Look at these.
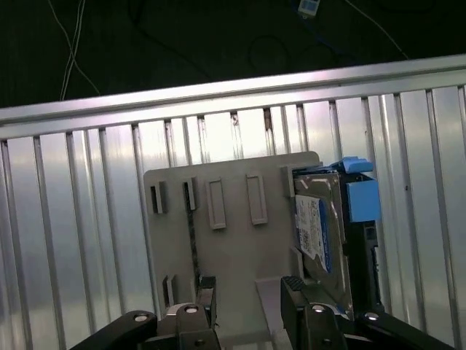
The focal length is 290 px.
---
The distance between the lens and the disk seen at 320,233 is 23.7cm.
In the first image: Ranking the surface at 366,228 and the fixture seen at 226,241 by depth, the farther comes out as the fixture seen at 226,241.
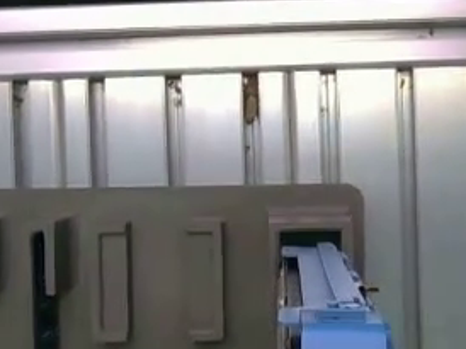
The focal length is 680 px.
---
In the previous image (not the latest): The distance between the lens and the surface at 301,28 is 117.3cm.
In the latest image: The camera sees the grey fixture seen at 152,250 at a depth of 34.7cm.
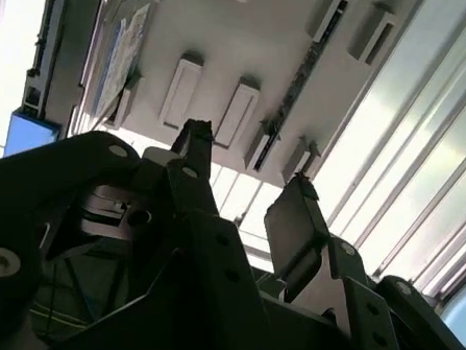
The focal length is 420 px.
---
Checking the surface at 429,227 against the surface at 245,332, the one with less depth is the surface at 245,332.
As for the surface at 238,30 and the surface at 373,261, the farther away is the surface at 373,261.
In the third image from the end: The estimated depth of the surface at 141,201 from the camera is 34.6cm.
